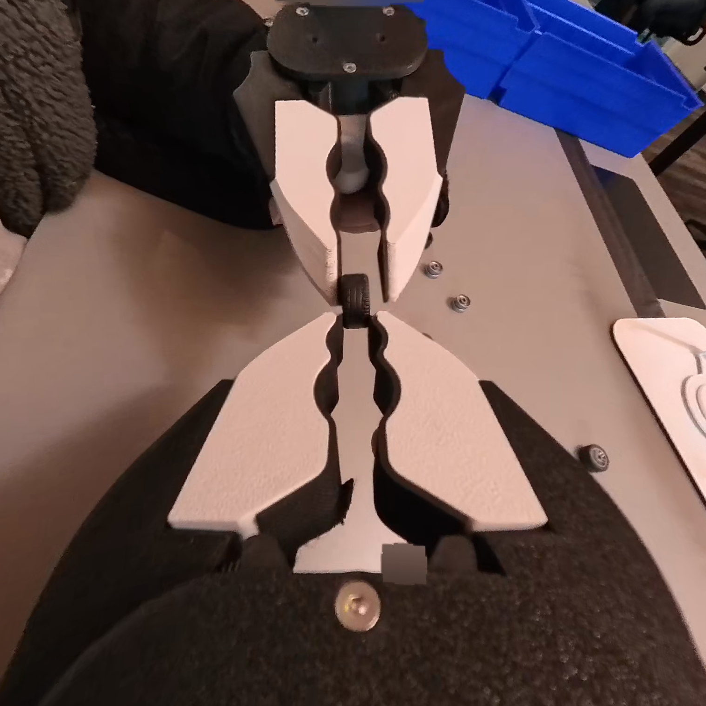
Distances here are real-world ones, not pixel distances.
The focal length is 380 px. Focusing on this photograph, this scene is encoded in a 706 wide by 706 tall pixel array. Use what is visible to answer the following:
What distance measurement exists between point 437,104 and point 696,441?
0.385m

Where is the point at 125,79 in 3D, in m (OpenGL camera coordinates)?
(-0.166, 0.200, -0.270)

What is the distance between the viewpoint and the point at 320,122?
0.156 m

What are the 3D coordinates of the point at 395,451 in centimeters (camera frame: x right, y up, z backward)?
(0.9, -2.0, -7.7)

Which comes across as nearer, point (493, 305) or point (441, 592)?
point (441, 592)

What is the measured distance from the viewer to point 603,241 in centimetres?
46.8

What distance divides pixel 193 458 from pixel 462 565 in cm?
5.2

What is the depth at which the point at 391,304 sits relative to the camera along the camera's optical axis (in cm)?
31.4

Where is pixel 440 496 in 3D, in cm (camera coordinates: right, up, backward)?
(1.6, -2.6, -6.8)

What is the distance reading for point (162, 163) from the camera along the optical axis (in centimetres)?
28.8

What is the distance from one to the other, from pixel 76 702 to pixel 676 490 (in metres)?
0.415

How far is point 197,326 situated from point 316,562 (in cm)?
16.4

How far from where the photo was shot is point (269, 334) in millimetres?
268

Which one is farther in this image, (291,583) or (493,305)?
(493,305)

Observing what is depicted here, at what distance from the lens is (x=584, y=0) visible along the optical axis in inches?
32.66

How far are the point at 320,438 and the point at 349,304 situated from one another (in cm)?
6.8

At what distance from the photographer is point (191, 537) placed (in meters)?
0.063

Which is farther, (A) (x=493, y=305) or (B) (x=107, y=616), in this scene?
(A) (x=493, y=305)

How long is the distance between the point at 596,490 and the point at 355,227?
0.195 m

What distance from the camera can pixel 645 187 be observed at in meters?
0.586

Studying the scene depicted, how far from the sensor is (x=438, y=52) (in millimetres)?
169
